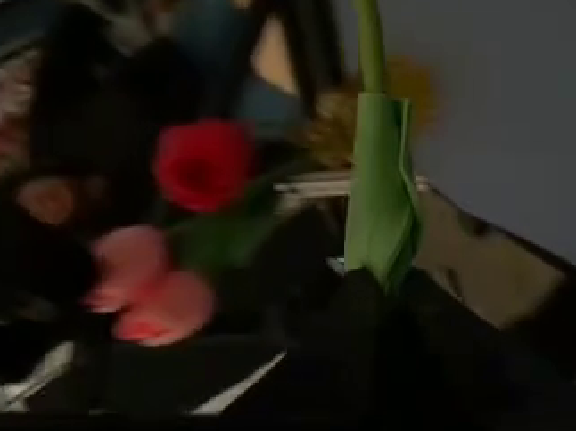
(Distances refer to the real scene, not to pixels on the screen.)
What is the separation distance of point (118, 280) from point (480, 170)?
1.096 feet

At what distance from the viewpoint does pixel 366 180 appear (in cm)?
10.8

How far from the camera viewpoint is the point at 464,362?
69 millimetres

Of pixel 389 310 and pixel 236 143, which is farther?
pixel 236 143

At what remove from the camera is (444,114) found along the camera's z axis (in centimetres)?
48.3

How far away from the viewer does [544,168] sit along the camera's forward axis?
418 mm

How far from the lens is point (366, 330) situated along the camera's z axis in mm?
78

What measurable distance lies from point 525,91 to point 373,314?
358 millimetres

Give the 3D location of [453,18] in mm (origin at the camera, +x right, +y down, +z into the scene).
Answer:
(120, -143, 406)

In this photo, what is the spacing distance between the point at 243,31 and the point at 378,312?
17.32 inches

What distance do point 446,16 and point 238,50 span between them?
0.177 meters

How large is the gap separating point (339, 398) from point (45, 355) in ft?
0.713

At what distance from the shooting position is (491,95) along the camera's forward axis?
420mm

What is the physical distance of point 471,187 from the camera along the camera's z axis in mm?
514

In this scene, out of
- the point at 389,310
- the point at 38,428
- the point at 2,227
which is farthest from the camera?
the point at 2,227

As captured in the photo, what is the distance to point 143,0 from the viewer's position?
30.96 inches

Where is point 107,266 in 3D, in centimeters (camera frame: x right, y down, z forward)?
(-7.9, 2.2, 26.5)

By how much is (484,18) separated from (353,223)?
0.328 m

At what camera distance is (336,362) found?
0.226 feet

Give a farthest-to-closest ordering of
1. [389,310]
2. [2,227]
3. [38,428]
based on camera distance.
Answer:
1. [2,227]
2. [389,310]
3. [38,428]

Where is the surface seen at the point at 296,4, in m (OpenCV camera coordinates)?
(0.009, -0.205, 0.554)

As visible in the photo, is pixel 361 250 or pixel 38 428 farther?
pixel 361 250
